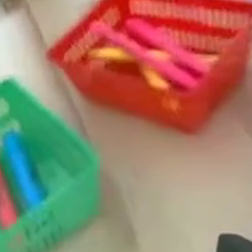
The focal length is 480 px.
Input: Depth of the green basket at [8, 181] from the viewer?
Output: 41.4 cm
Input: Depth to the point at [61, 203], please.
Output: 32.5 cm
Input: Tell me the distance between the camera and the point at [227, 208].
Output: 34.5 cm
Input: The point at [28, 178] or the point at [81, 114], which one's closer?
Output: the point at [28, 178]
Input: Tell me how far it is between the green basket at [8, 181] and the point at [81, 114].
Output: 9.5 cm
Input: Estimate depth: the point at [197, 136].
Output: 39.9 cm
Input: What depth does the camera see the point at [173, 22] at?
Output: 46.6 cm
